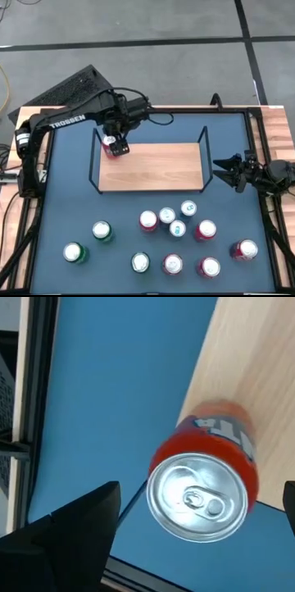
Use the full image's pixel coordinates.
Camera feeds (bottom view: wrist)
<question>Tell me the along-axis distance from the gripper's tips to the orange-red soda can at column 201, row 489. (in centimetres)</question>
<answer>3.2</answer>
